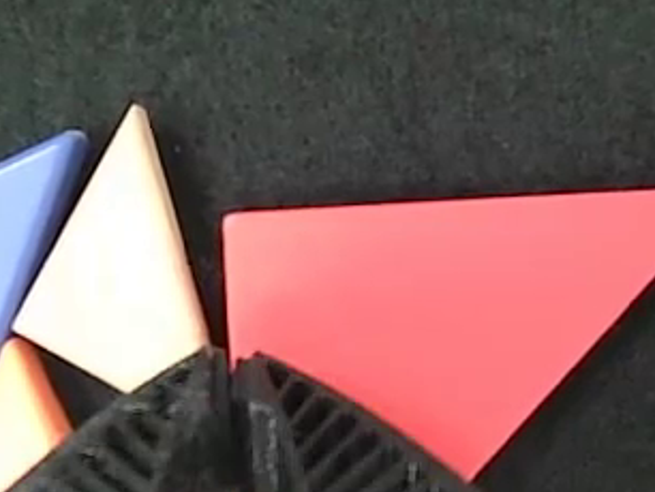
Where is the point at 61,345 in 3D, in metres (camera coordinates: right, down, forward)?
(-0.036, 0.013, 0.131)

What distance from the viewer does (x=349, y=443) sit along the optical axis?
0.109 metres

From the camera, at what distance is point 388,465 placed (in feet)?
0.355

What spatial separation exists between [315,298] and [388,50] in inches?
1.47

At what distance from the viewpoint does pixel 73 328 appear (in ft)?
0.430

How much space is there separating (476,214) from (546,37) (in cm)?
2.9

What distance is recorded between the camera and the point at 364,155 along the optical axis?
0.139 metres

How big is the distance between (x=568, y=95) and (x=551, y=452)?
51 mm

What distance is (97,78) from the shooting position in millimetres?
139

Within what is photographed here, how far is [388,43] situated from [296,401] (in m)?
0.053

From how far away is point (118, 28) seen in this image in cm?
13.9

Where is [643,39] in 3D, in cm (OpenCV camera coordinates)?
(4.5, -2.9, 13.9)

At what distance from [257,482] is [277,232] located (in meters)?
0.034

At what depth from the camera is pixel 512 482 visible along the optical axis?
0.454ft

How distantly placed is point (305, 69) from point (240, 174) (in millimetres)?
18

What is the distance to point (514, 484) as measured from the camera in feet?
0.454

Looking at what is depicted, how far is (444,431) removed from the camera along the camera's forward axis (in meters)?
0.131

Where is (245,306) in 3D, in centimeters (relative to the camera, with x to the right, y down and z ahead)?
(-1.1, 0.8, 13.2)
